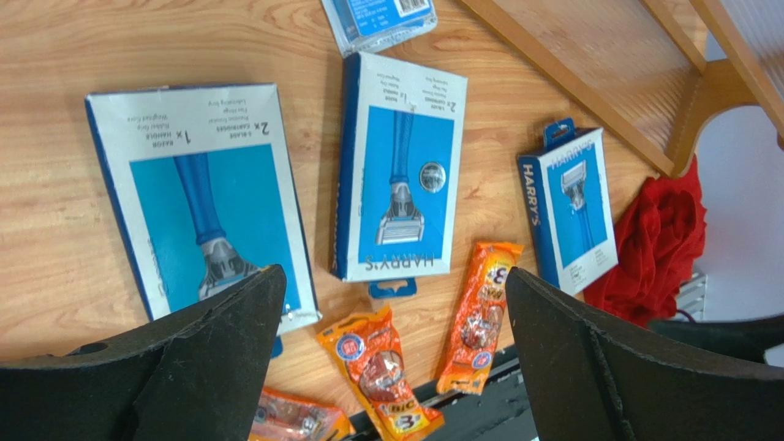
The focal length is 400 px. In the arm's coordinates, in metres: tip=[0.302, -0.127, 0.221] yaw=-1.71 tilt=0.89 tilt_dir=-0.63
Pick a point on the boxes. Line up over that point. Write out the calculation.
Boxes: pixel (207, 203)
Where the gripper would land: (279, 223)
Error right in the picture ≈ -0.050 m
Error up in the picture ≈ 0.017 m
Picture right, in the arm's axes = (cos(yaw), sin(yaw)) = (cos(-1.71), sin(-1.71)) = (-0.139, -0.990)
Picture up, in the arm's axes = (-sin(yaw), cos(yaw)) = (0.990, -0.139)
Move = error right * picture right + error up * picture up = -0.050 * (-0.139, -0.990) + 0.017 * (0.990, -0.139) = (0.024, 0.047) m
New position = tip + move = (0.302, -0.127) + (0.024, 0.047) = (0.326, -0.080) m
Distance to move = sqrt(0.024^2 + 0.047^2) = 0.053 m
Lined up before moving (within 0.02 m)? 0.053 >= 0.02, so no
